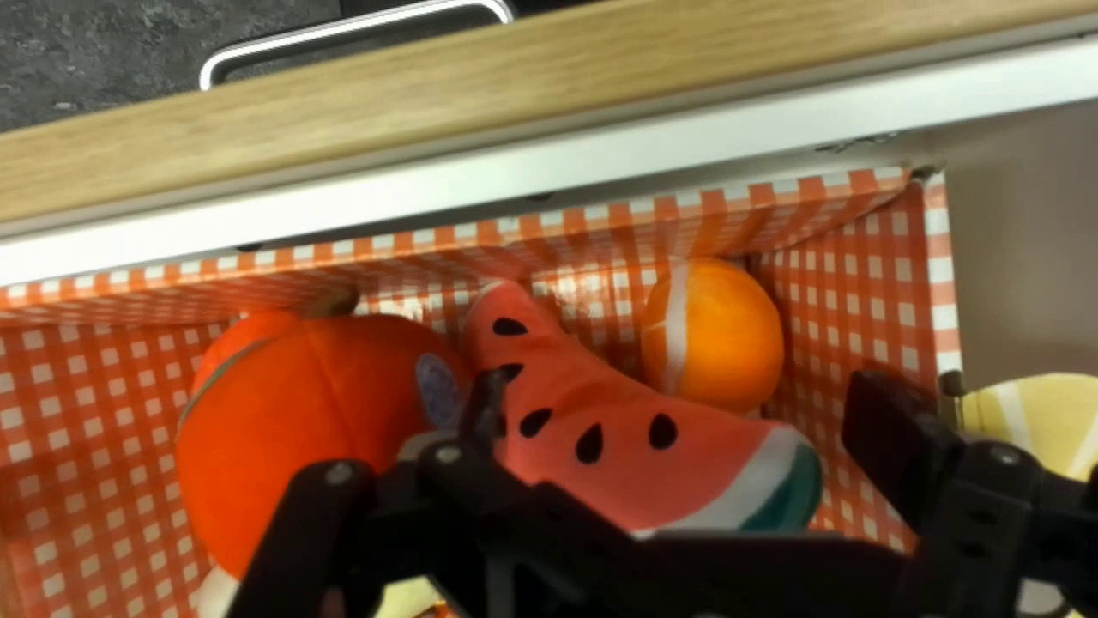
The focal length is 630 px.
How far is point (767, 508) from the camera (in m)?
0.142
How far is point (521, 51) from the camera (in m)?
0.117
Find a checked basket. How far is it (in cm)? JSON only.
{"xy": [858, 292], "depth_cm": 17.2}
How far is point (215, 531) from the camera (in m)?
0.149
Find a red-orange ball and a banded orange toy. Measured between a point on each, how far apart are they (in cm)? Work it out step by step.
Red-orange ball: pixel (301, 403), depth ≈ 15.0 cm
Banded orange toy: pixel (725, 334), depth ≈ 20.0 cm
Difference across the image ≈ 11.5 cm
Depth difference = 20.0 − 15.0 = 5.0 cm
Total distance = √(difference across the image² + depth difference²) = √(11.5² + 5.0²) = 12.5 cm
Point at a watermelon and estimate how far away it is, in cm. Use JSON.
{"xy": [627, 447], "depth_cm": 16.0}
